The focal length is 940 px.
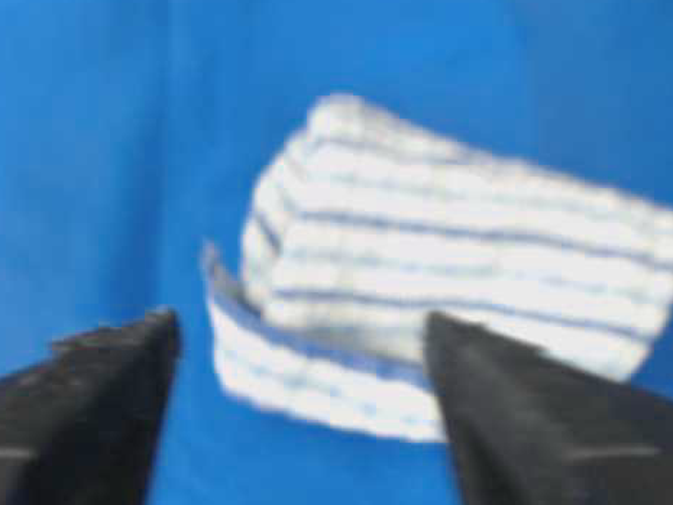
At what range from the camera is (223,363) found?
0.33m

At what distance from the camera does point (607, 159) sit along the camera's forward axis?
38.8cm

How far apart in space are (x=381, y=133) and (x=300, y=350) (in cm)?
10.1

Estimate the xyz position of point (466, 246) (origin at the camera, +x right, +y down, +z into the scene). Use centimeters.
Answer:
(4.9, -0.2, 35.4)

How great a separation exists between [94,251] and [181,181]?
1.82 inches

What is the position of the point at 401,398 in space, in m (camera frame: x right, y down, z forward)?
(0.022, 0.050, 0.319)

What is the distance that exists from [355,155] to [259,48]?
3.61 inches

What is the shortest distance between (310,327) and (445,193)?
7.7 centimetres

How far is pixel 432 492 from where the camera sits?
0.31 m

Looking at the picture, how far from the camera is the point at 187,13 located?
17.19 inches

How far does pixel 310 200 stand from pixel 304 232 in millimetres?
14

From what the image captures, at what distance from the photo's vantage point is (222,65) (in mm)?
419

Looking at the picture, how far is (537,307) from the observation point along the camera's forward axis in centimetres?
33.9

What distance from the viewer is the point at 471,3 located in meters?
0.44

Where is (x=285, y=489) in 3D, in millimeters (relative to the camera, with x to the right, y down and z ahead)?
(-17, 80, 315)

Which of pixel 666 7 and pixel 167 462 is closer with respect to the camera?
pixel 167 462

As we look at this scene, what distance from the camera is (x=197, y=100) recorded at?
0.41 m

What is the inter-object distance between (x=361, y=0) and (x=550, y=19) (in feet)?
0.28

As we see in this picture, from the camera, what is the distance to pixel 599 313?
1.097 feet
